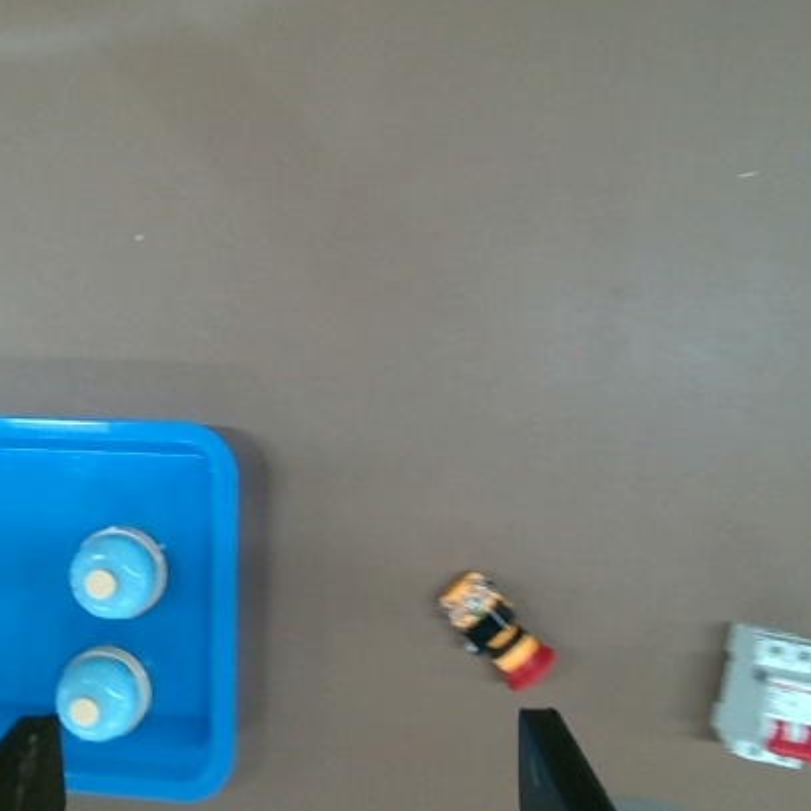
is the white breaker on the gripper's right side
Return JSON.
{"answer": true}

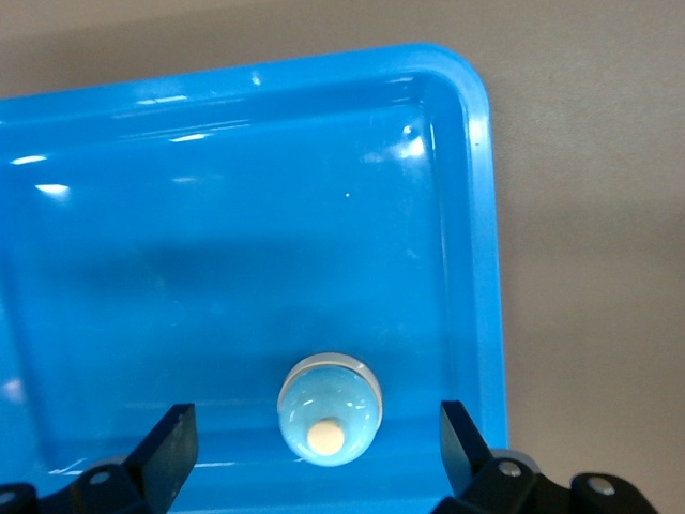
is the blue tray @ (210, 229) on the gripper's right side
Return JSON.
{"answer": false}

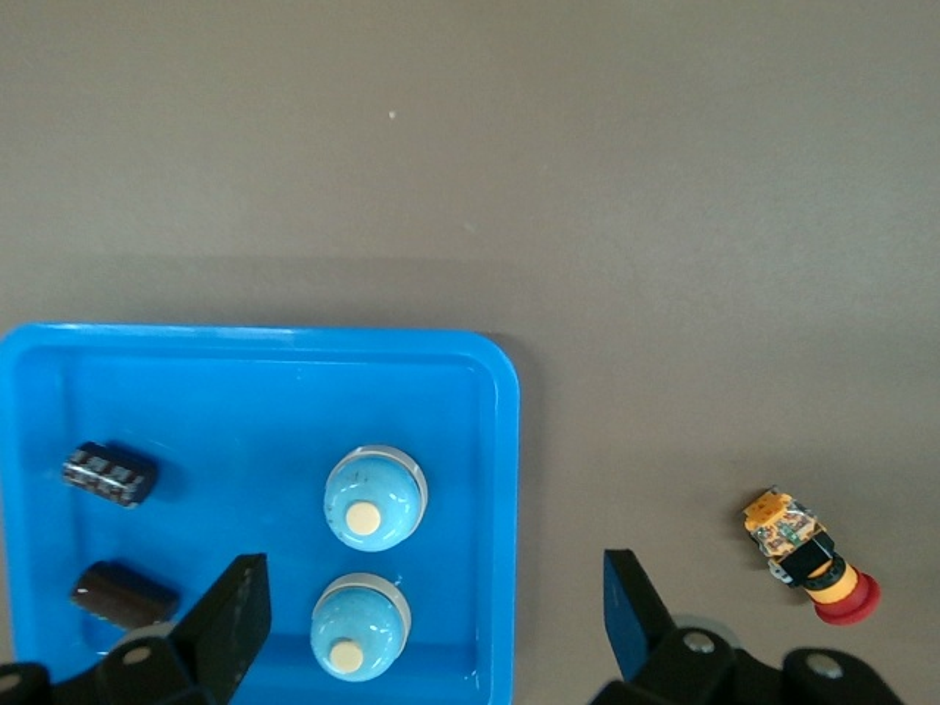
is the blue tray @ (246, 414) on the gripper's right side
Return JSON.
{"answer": false}

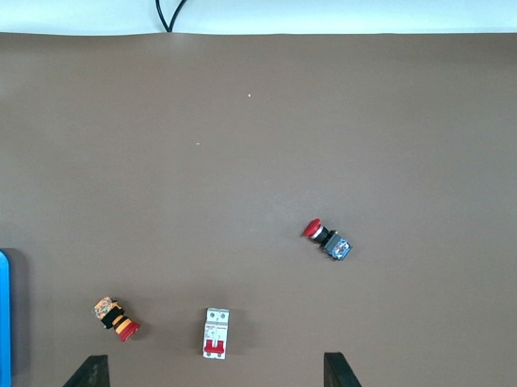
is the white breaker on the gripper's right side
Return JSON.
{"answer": false}

